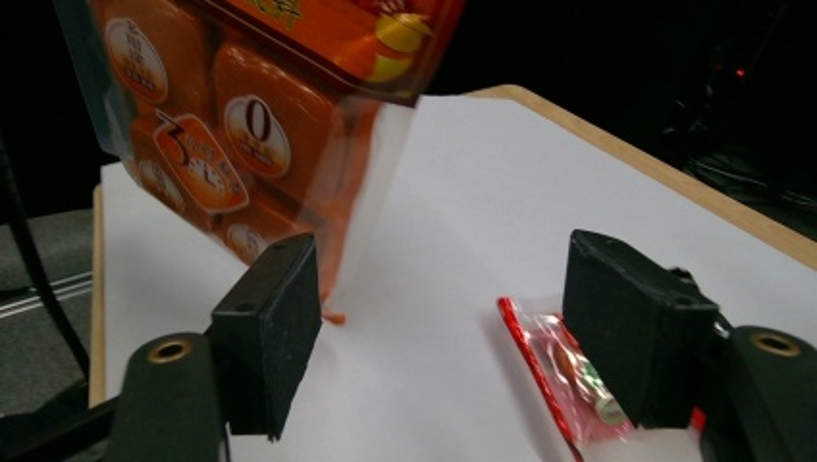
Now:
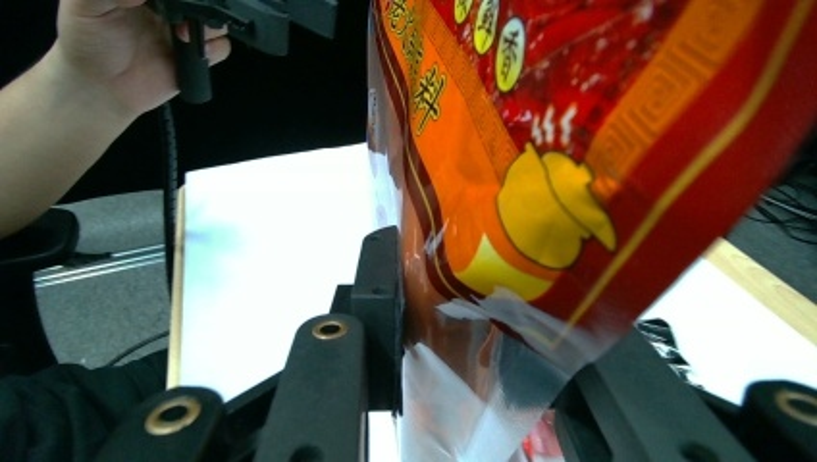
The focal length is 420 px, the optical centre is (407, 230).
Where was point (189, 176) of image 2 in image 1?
[104, 171]
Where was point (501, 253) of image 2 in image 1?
moved
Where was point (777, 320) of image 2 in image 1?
[788, 259]
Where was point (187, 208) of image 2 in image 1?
[105, 207]
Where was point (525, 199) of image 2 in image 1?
moved
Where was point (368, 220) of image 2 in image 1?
hidden
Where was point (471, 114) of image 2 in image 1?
moved
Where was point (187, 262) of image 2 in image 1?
[108, 269]
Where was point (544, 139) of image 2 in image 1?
moved
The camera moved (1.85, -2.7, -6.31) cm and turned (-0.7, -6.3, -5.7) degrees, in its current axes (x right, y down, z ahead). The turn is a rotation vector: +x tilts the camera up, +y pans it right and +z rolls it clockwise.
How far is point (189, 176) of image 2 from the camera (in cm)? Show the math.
Same point in image 1: (104, 171)
Lens distortion: small
With the camera's turn undone = (104, 171) rotated by (0.7, 6.3, 5.7) degrees = (176, 144)
Disparity in y = 144 - 176 = -32 px
Pixels from centre = 144 - 230 = -86 px
Depth = (focal length * move down - pixels from centre * move ahead) / disparity = (420 * (-2.7) - (-86) * (-6.31)) / (-32) = (-1134 - 542.66) / (-32) = -1676.66 / (-32) = 52.4 cm
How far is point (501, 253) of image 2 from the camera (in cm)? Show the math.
Same point in image 1: it moved, so can't triangulate
Depth ≈ 5.1 cm
